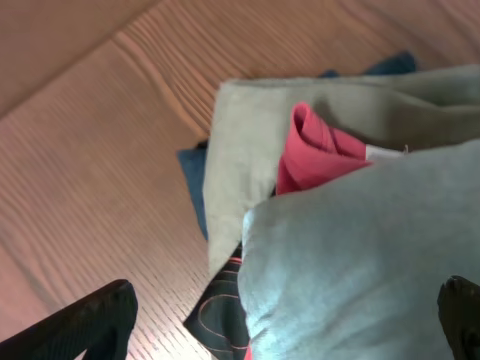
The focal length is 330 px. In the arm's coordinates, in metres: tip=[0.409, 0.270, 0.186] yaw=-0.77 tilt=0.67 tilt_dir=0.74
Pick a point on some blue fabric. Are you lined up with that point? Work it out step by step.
Blue fabric: at (398, 65)
Going straight down, the gripper lands at: (279, 275)
Offset right in the picture ≈ 0.117 m
Offset up in the picture ≈ 0.193 m
Picture right, in the arm's axes = (cos(yaw), sin(yaw)) = (cos(-0.77), sin(-0.77)) = (0.718, -0.696)
Picture up, in the arm's axes = (-sin(yaw), cos(yaw)) = (0.696, 0.718)
Move = offset right * picture right + offset up * picture up = 0.117 * (0.718, -0.696) + 0.193 * (0.696, 0.718) = (0.218, 0.057) m
Target = tip + move = (0.409, 0.270) + (0.218, 0.057) = (0.627, 0.327) m
Length of the move = sqrt(0.218^2 + 0.057^2) = 0.225 m
Lined up (within 0.02 m)? 0.225 >= 0.02, so no
